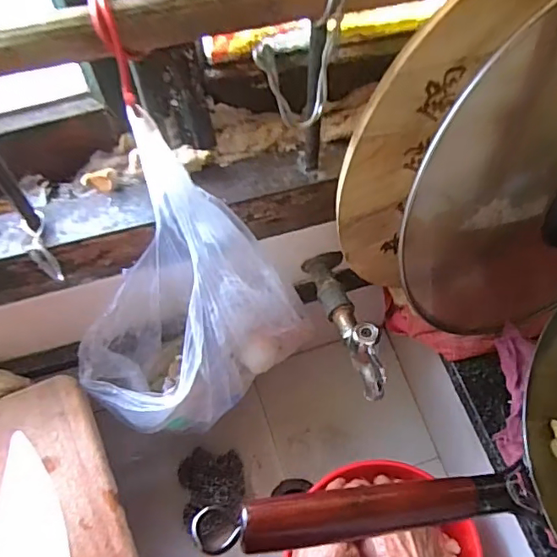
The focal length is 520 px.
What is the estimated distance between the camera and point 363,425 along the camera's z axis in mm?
673

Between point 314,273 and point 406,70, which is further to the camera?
point 314,273

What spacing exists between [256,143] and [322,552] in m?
0.375

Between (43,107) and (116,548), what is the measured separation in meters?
0.361

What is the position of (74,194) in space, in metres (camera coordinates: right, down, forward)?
(-0.177, -0.066, 0.498)

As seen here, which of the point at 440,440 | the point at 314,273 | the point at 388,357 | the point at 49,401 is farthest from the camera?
the point at 388,357

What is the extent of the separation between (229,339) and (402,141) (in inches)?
9.36

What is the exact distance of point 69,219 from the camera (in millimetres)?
464

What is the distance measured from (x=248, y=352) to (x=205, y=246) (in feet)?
0.529

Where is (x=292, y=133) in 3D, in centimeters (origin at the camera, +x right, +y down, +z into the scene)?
(1.6, -12.3, 51.0)

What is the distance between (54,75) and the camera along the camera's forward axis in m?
0.455

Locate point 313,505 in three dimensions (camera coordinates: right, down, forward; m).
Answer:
(0.021, 0.137, 0.290)

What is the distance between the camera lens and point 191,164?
475 millimetres

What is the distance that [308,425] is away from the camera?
0.671 meters

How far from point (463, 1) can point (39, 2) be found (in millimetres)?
278

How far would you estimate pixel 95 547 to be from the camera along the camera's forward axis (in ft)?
1.356

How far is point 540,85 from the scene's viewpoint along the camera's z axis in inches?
16.32

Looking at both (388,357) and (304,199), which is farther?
(388,357)

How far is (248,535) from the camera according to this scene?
0.277 metres

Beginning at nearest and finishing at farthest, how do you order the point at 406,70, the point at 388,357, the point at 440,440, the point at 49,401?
the point at 406,70 < the point at 49,401 < the point at 440,440 < the point at 388,357

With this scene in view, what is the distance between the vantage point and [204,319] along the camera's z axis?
1.504 ft

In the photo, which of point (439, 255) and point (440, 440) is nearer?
point (439, 255)

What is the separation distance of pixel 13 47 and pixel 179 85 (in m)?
0.165
